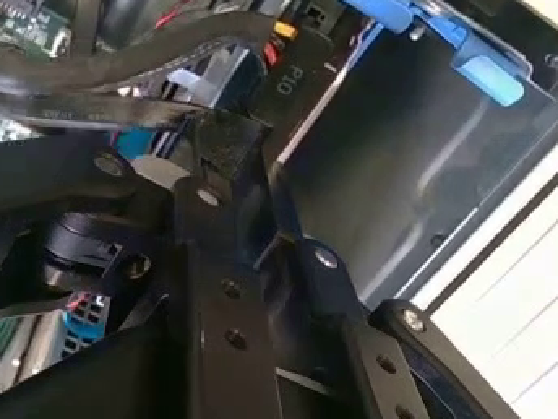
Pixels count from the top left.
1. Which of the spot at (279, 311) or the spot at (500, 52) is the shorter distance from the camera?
spot at (279, 311)
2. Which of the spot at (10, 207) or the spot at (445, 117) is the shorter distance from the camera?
spot at (10, 207)
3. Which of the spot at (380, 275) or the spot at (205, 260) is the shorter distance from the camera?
spot at (205, 260)
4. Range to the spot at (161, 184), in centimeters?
11.5
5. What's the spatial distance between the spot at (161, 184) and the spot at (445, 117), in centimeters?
11.7
